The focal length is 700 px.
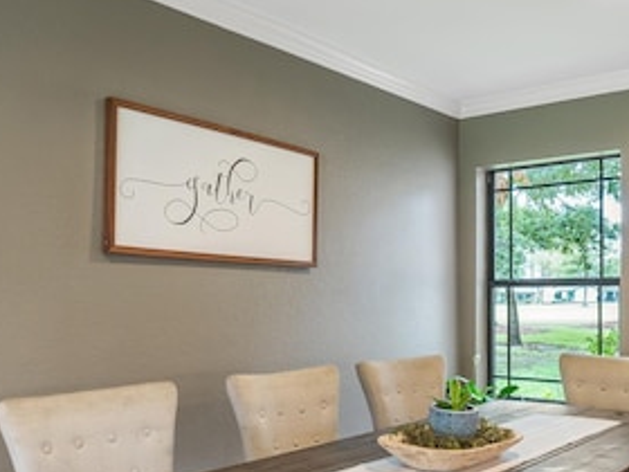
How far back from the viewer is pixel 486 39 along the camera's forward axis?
3429 millimetres

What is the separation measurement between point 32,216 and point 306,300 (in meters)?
1.35

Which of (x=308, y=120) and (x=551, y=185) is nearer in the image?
(x=308, y=120)

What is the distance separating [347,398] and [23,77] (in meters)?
2.06

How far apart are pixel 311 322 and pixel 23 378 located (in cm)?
141

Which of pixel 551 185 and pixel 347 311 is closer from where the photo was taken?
pixel 347 311

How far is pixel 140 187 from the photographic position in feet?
8.88

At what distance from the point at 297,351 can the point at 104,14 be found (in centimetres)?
161

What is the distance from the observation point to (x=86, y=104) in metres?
2.60

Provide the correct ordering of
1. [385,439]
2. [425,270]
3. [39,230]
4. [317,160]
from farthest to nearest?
[425,270], [317,160], [39,230], [385,439]

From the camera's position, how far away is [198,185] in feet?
9.54

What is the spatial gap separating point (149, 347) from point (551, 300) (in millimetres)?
2613

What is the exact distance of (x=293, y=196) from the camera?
10.9ft

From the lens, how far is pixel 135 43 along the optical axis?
279cm

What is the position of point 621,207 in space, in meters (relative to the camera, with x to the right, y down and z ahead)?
(1.73, -0.15, 3.89)

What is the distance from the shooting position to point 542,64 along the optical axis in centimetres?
375

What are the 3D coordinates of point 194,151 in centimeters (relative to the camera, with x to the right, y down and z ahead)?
(-47, -32, 291)

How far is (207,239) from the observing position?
2.93 meters

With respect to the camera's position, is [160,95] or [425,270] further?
[425,270]

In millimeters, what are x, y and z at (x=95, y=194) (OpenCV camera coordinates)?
(-774, -136, 2600)

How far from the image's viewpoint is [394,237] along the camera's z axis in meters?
3.96

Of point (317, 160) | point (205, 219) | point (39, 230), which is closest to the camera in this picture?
point (39, 230)

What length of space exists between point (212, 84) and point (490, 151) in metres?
2.05
